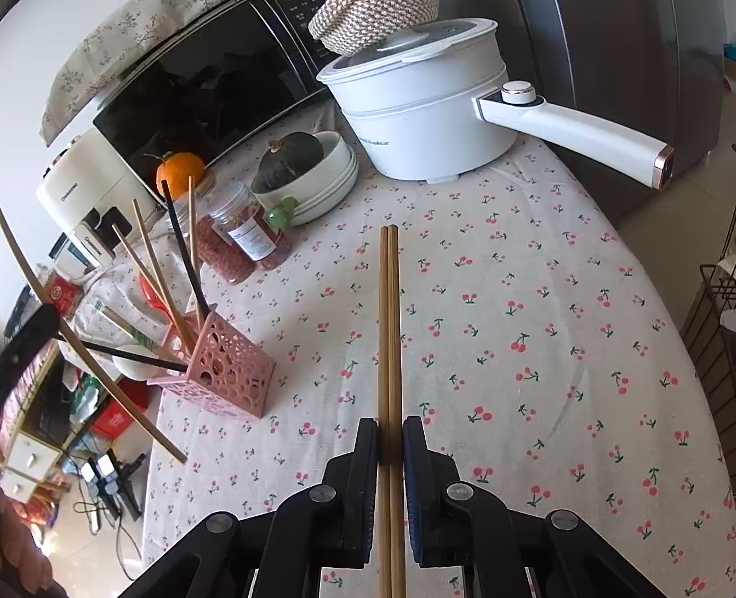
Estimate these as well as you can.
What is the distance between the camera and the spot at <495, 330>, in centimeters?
26.2 cm.
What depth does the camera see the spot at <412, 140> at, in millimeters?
360 mm.
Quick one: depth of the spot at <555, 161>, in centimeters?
35.4 cm.
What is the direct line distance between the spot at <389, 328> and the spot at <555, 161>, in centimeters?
36.8 cm.
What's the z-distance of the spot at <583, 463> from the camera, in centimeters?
16.9 cm.
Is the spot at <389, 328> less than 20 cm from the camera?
Yes.
